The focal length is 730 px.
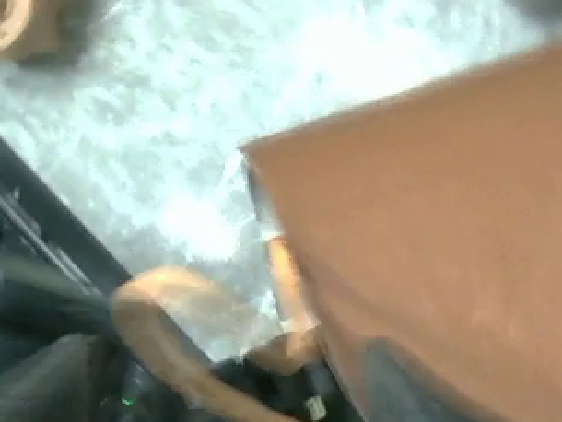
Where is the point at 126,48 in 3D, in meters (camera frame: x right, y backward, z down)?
(-0.127, -0.597, -0.132)

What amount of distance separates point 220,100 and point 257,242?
0.375 feet

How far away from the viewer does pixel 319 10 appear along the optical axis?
525 millimetres

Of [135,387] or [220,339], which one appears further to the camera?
[220,339]

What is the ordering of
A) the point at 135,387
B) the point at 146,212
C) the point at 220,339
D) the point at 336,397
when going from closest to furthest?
the point at 135,387, the point at 336,397, the point at 220,339, the point at 146,212

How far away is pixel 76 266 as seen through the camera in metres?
0.583

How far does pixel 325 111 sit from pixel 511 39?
12.8 centimetres

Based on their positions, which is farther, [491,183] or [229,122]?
[229,122]

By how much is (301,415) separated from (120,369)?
6.1cm

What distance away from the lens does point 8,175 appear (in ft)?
2.083

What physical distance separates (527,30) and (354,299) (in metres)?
0.301

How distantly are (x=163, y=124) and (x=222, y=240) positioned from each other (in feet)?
0.359

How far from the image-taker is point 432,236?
0.778ft

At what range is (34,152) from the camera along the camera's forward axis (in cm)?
62.1

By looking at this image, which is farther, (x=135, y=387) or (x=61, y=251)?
(x=61, y=251)

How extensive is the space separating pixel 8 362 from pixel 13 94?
503 millimetres

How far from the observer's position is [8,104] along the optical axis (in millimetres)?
645

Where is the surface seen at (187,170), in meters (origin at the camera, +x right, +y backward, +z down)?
(-0.072, -0.550, -0.030)

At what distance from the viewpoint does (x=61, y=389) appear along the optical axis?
4.87 inches

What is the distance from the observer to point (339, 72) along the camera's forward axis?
51.0 centimetres

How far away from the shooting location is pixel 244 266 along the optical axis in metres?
0.514

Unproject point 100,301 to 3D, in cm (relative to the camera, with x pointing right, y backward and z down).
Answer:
(-5.4, -21.4, 2.7)

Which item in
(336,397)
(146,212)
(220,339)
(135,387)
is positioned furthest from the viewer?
(146,212)
